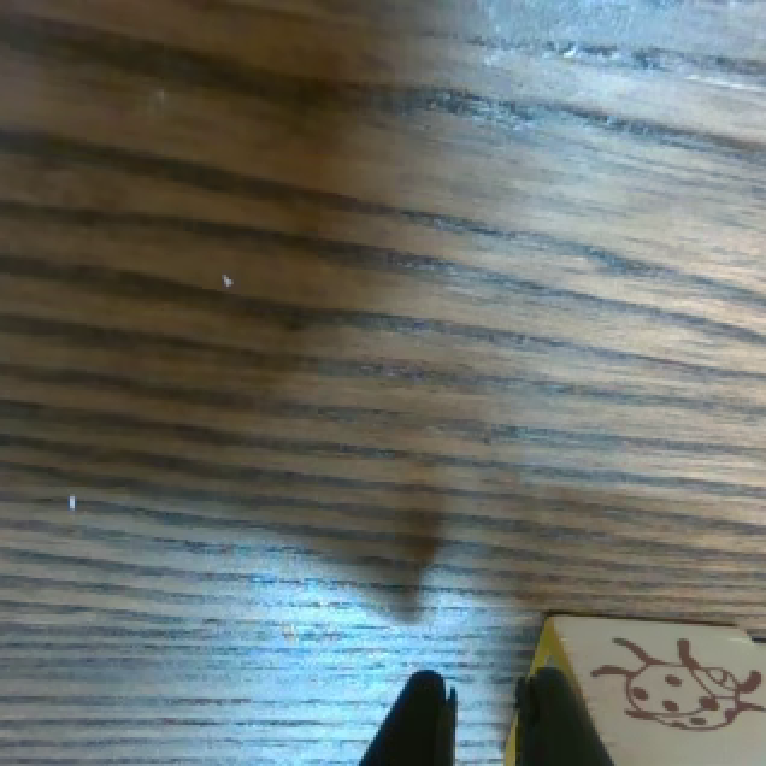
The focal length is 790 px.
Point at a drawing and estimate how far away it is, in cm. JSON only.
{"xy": [682, 694], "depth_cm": 9.8}
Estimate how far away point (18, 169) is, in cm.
7.4
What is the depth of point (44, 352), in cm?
8.2
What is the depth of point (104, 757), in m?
0.108
